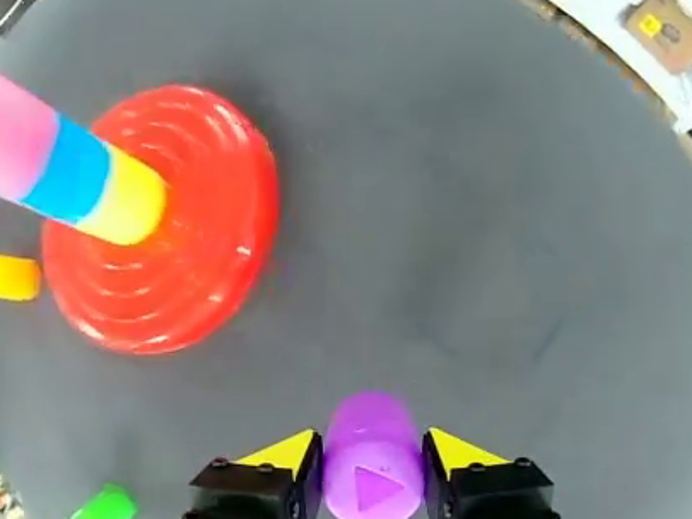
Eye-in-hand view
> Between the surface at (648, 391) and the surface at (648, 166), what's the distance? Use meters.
0.180 metres
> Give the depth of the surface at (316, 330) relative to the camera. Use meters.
0.200 metres
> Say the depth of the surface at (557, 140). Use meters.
0.213 metres
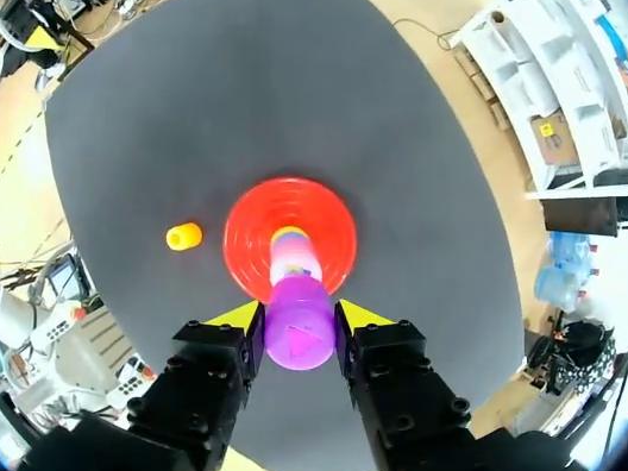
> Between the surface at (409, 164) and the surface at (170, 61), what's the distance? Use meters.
0.407 metres
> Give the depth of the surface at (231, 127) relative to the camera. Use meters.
0.303 metres
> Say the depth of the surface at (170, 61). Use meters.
0.275 metres
